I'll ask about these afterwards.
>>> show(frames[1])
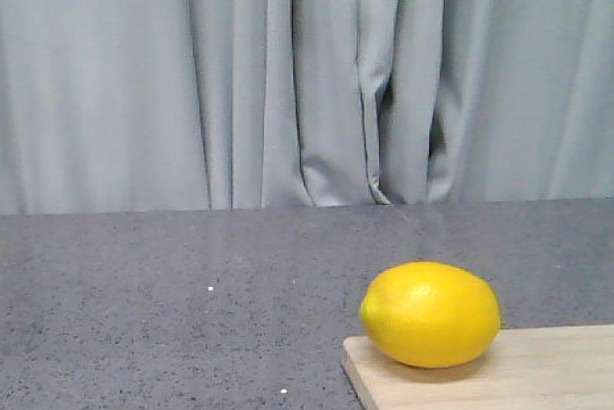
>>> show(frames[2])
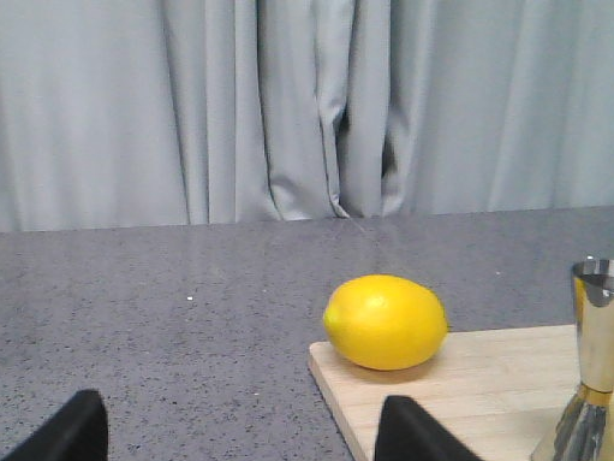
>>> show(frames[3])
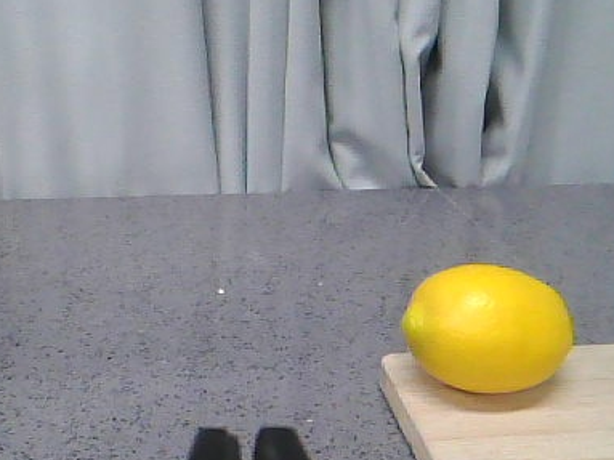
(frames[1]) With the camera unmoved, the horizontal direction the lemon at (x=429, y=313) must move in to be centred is left.
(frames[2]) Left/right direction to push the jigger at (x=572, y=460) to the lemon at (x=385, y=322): left.
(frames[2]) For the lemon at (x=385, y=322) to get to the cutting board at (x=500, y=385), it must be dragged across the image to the right.
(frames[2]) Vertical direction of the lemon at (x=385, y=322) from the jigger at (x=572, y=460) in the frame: up
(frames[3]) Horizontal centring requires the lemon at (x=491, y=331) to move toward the left.
